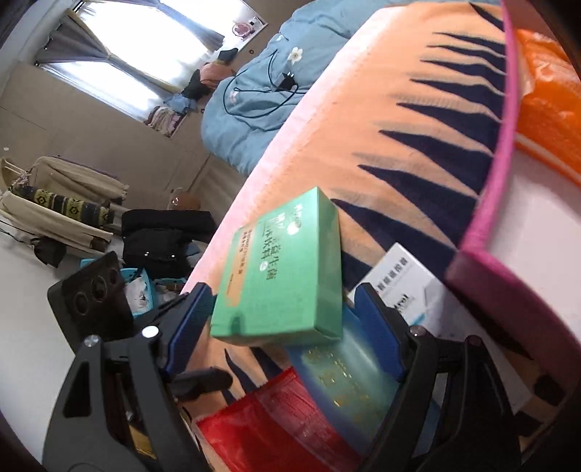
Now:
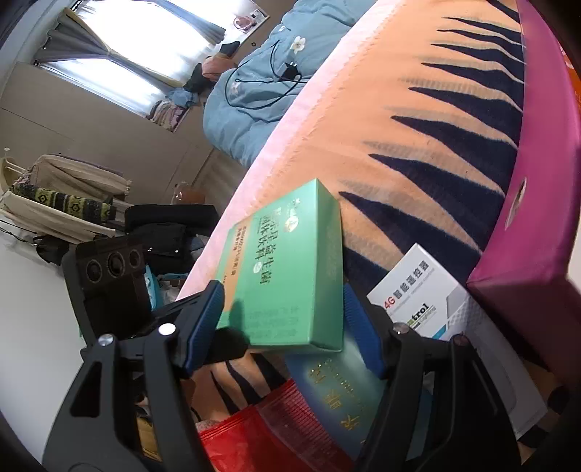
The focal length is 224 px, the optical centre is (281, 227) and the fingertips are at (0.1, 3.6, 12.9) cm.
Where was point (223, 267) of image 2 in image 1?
[230, 267]
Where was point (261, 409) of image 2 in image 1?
[260, 396]
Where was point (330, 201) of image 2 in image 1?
[329, 206]
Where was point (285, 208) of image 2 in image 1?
[288, 213]
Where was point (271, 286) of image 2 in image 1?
[277, 281]
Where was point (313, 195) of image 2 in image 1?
[314, 201]
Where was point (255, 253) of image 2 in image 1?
[261, 253]
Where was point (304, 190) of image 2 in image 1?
[306, 197]
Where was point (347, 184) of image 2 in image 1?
[338, 192]
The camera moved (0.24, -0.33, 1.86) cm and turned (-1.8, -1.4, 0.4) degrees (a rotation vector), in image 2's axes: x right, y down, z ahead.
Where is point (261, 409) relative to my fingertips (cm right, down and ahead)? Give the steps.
Match in image 1: (260, 396)
Lens distortion: too large to triangulate
Depth by eye ~ 11.6 cm
Right of the camera ~ -1.4 cm
Down from the camera ~ 12.5 cm
From the fingertips = (right, down, depth) - fingertips = (-1.4, 12.5, 11.6) - (0.1, 3.6, 12.9) = (-1.5, 8.9, -1.3) cm
Between the fingers? no
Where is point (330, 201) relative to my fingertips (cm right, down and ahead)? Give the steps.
Match in image 1: (329, 206)
Lens distortion: small
With the camera's turn undone = (329, 206) rotated by (1.8, 1.4, -0.4) degrees = (335, 198)
Disparity in x = 335 - 330 = 5 px, too small to triangulate
Depth by eye ~ 14.1 cm
Right of the camera = (x - centre x) * depth / focal length = (330 - 281) * 14.1 / 224 = 3.1 cm
Down from the camera = (y - centre y) * depth / focal length = (201 - 227) * 14.1 / 224 = -1.6 cm
From the fingertips = (right, down, depth) - fingertips = (3.1, -1.6, 14.1) - (0.1, 3.6, 12.9) = (3.0, -5.2, 1.2) cm
Between the fingers? no
